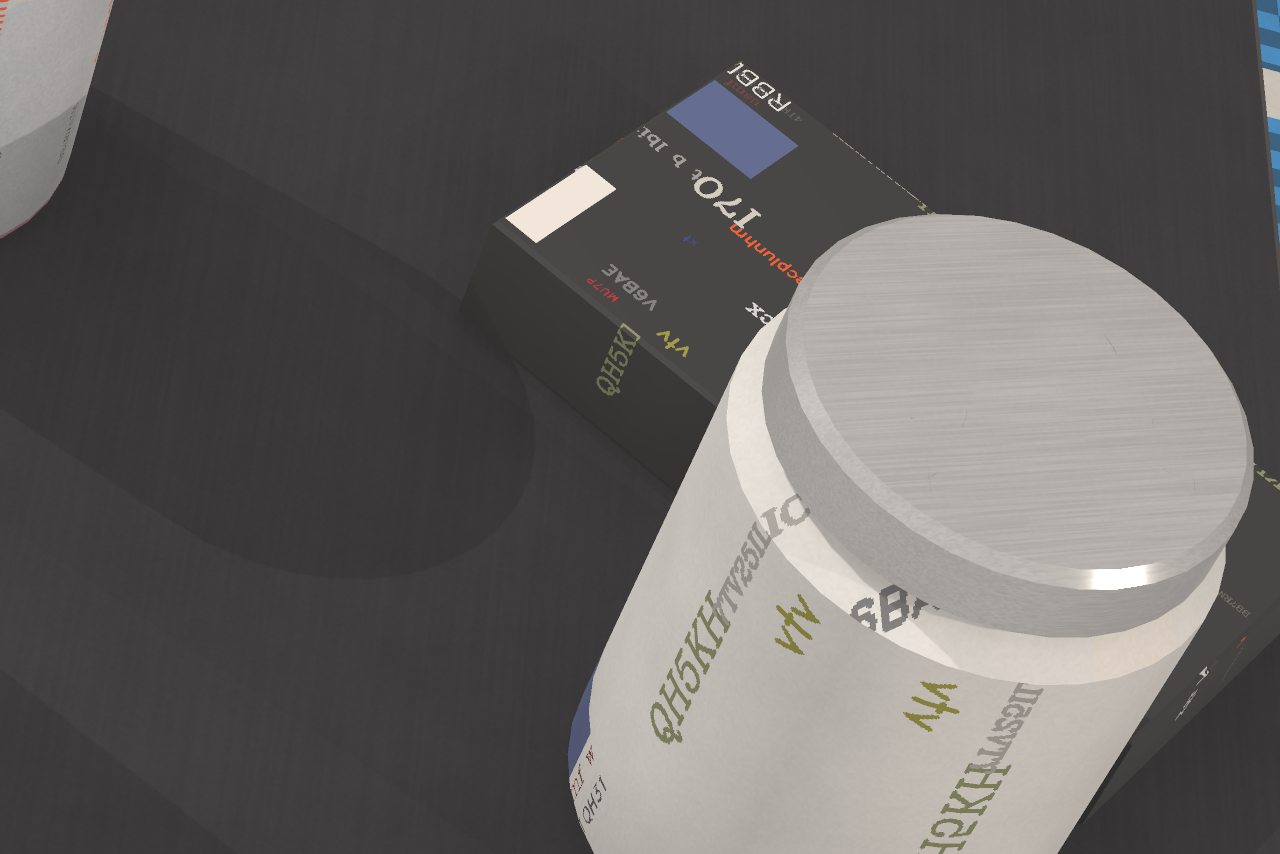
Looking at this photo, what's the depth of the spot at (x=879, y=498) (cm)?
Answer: 57.1
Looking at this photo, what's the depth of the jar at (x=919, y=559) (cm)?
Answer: 57.2
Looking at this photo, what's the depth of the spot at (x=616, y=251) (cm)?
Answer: 71.4
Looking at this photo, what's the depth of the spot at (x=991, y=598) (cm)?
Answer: 57.3
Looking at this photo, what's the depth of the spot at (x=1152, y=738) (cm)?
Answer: 68.7
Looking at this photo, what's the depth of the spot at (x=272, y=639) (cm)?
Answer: 66.3
